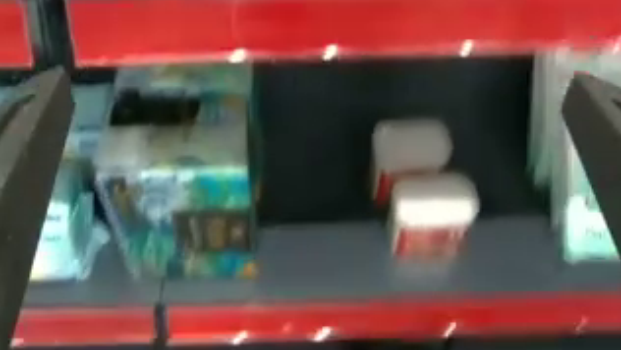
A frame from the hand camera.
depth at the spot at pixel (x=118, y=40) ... 36.9 cm
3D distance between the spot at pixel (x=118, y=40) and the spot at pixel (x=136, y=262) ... 33.3 cm
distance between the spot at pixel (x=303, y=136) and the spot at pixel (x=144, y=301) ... 27.2 cm
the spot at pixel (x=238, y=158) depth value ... 55.5 cm
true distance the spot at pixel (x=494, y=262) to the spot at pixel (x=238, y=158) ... 32.5 cm
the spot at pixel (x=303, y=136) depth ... 79.2 cm
